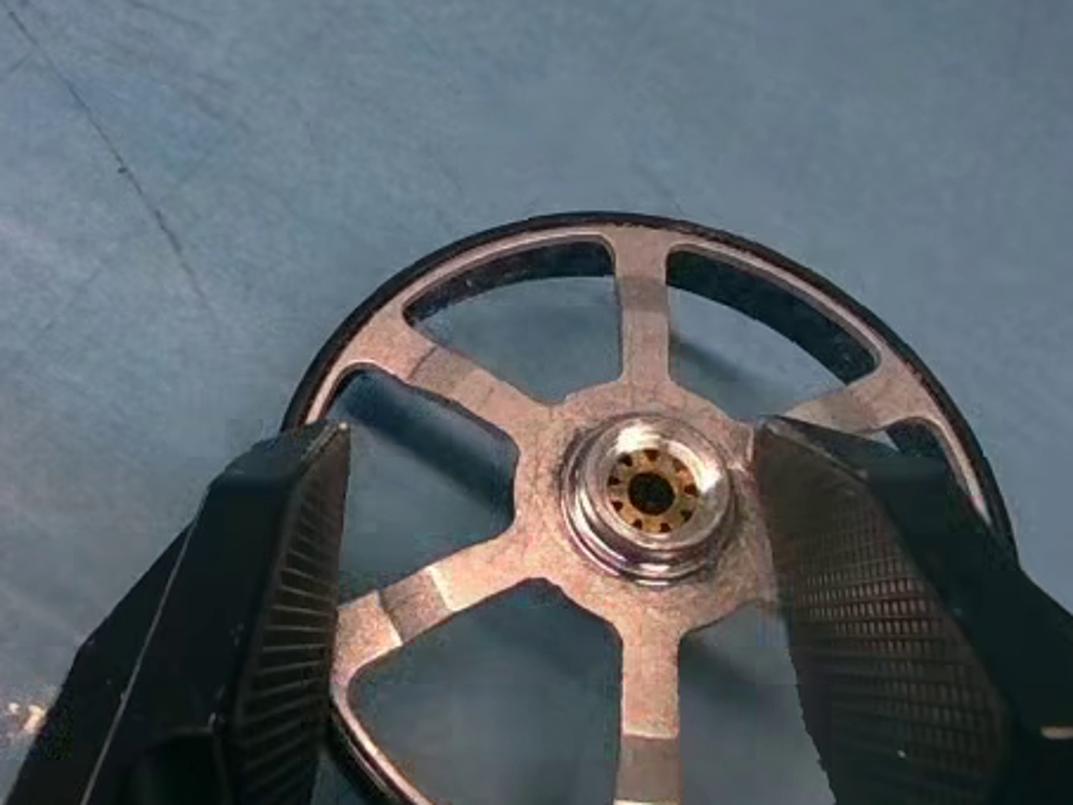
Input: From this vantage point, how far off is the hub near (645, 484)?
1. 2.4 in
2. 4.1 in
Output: 2
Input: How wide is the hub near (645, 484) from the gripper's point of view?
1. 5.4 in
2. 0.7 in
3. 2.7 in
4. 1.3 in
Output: 2
